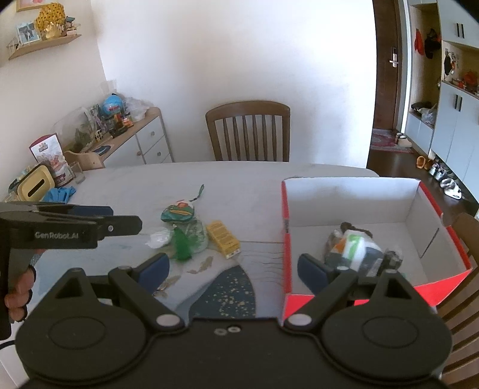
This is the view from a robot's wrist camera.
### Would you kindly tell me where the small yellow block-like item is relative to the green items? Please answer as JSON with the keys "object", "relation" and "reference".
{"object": "small yellow block-like item", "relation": "next to", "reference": "green items"}

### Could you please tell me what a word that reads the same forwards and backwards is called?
Such a word is called a palindrome.

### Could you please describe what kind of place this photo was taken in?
It was taken indoors, in a home-like room with pale walls and cupboards.

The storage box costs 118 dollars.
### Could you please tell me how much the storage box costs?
118 dollars

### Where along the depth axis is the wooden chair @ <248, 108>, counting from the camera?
Roughly 110.9 cm

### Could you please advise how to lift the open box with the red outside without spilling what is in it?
Support it from both sides and keep it level as you lift.

